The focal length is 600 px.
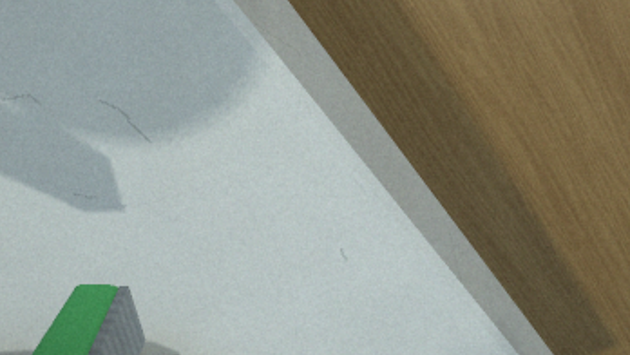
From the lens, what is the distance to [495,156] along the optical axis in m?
1.225

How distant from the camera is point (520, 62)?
1099mm

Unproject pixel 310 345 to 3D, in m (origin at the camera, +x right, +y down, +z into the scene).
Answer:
(-0.001, 0.045, 0.160)

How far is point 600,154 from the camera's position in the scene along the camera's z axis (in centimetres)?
120.2

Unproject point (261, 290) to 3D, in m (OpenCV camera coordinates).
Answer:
(-0.013, 0.028, 0.149)

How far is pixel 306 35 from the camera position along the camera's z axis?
13.4 centimetres

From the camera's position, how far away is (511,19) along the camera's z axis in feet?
3.454

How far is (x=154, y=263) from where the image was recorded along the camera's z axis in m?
0.145

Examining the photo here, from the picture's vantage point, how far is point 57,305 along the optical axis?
0.513 ft

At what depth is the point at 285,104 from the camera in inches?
4.62

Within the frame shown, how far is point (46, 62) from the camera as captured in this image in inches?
4.57
